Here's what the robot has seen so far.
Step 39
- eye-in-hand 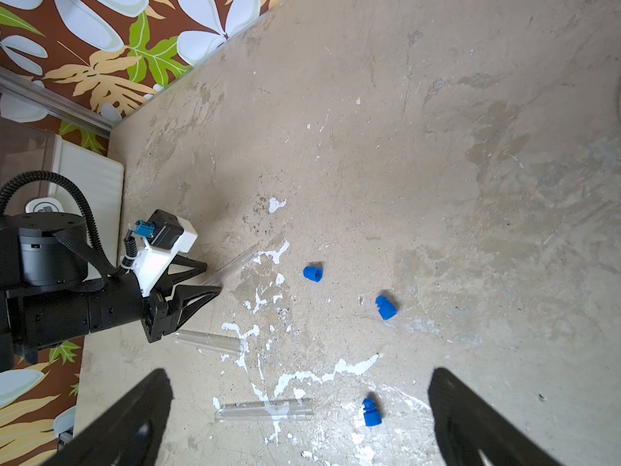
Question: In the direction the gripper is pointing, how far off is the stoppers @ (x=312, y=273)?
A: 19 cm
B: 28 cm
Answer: A: 19 cm

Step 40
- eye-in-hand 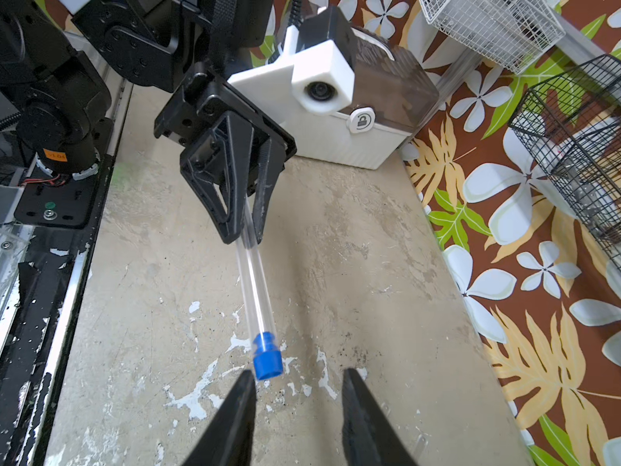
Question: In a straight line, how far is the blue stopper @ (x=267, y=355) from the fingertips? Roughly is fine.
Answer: 4 cm

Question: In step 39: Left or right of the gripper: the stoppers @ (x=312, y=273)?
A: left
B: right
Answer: B: right

